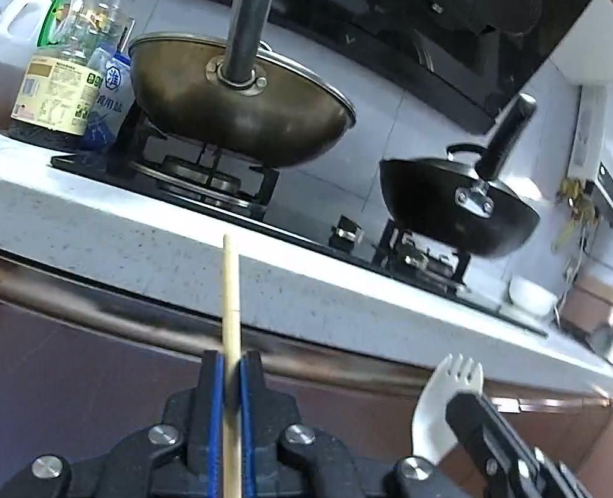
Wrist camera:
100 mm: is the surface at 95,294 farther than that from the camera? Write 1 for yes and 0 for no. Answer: 1
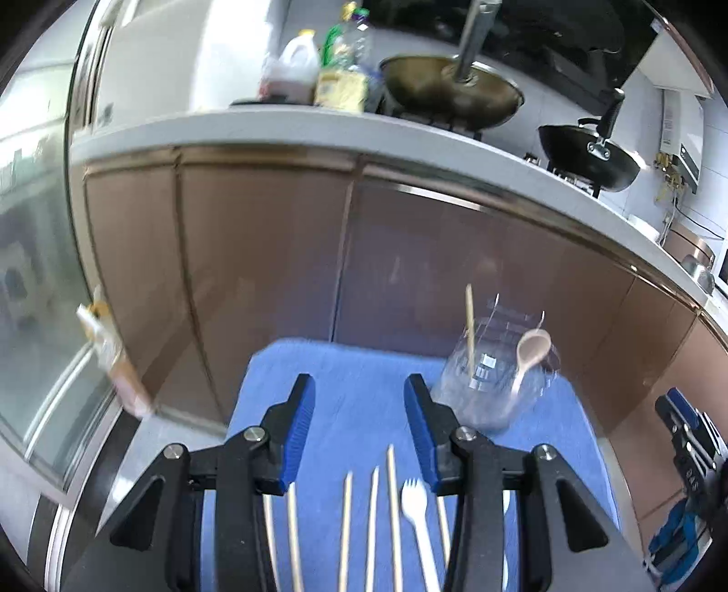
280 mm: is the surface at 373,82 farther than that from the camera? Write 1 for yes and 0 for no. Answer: 1
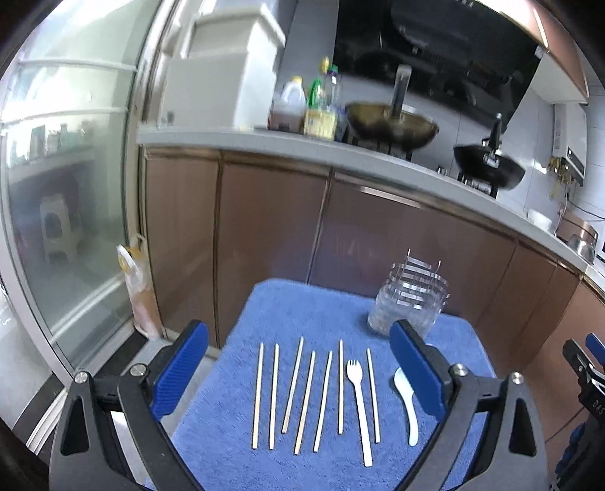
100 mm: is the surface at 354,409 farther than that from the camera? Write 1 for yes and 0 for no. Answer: 1
